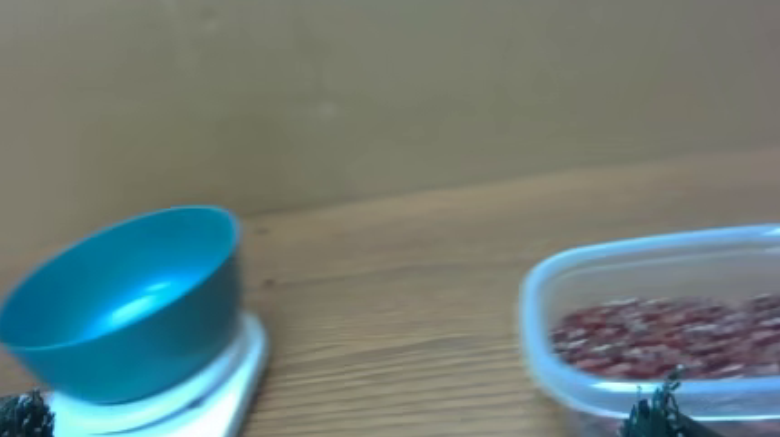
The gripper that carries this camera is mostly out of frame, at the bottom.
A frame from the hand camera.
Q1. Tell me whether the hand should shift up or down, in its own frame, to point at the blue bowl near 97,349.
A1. Go down.

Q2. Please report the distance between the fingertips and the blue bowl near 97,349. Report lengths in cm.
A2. It measures 26.4 cm.

